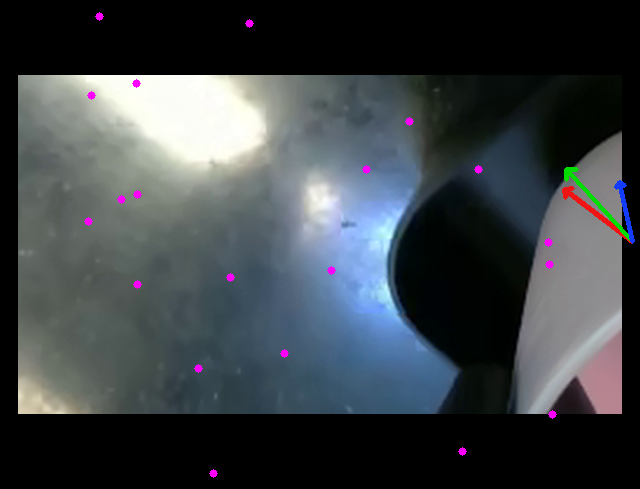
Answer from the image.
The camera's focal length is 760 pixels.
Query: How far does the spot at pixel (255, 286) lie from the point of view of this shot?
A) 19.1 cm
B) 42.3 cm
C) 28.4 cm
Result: A)
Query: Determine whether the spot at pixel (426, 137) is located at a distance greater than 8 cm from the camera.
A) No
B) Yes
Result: B)
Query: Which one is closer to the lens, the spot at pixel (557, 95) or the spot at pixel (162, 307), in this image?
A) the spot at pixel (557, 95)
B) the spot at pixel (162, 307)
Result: A)
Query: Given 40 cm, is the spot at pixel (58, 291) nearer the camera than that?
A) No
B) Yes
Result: B)
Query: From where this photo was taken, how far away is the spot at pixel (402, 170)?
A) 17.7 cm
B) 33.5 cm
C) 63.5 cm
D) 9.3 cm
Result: A)
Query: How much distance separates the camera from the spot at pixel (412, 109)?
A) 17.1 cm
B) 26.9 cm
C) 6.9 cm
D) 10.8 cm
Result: A)
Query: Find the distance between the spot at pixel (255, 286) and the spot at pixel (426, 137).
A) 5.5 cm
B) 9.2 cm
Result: A)
